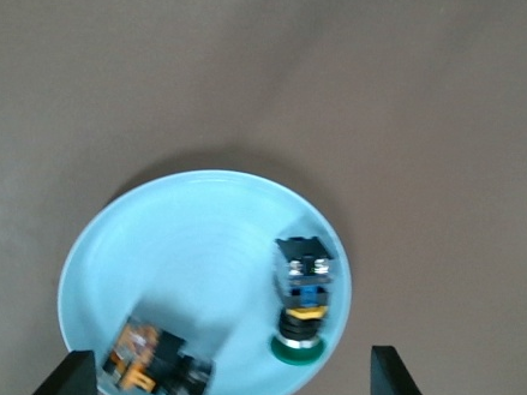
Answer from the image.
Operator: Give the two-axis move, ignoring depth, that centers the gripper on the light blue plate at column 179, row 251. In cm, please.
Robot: Left: 4.6 cm; up: 0.6 cm
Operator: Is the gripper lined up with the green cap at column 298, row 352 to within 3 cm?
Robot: Nope
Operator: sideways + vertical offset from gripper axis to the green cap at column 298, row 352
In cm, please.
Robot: Right: 3.2 cm; down: 6.3 cm
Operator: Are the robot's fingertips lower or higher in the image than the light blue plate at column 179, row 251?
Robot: Lower
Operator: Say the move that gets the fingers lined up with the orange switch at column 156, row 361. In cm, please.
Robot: Left: 5.9 cm; down: 6.2 cm
